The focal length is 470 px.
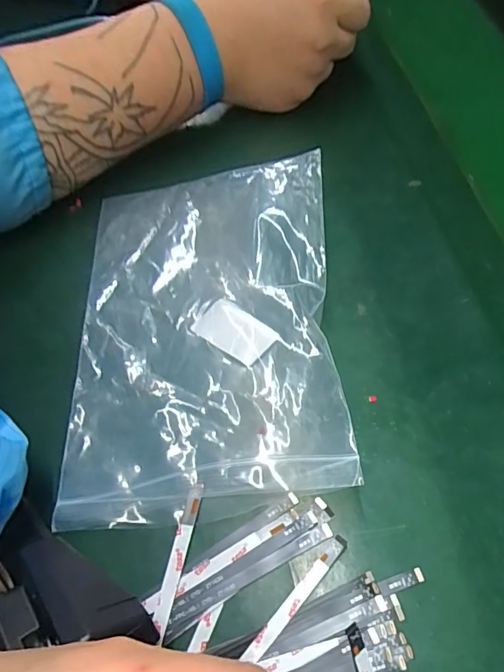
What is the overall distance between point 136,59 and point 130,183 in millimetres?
76

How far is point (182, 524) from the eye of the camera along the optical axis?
23.1cm

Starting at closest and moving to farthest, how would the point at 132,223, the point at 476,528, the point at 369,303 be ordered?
the point at 476,528 → the point at 369,303 → the point at 132,223

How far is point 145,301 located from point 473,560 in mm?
251

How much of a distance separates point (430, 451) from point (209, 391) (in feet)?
0.423

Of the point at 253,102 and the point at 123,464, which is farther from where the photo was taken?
the point at 253,102

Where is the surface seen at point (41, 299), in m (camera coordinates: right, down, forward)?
(-0.135, -0.019, 0.346)

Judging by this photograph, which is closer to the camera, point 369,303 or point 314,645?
point 314,645

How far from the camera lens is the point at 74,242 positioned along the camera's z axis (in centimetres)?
37.7

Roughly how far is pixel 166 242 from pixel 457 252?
19.8 cm

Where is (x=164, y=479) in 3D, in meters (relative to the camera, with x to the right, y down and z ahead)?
(-0.046, 0.077, 0.249)

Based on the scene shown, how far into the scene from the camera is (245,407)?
271 mm

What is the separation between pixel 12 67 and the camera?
0.376 m

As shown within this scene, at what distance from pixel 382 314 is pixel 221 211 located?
138 mm

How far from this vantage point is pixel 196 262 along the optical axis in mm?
346

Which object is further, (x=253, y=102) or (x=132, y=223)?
(x=253, y=102)

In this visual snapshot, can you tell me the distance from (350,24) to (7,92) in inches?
9.97

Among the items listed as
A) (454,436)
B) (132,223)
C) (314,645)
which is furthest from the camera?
(132,223)

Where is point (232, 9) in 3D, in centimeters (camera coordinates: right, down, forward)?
(-0.9, -23.9, 42.5)

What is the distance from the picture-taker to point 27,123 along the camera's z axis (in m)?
0.358

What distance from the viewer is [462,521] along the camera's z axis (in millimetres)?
214

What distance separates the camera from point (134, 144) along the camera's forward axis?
0.410 metres

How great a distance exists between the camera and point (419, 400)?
0.258 meters
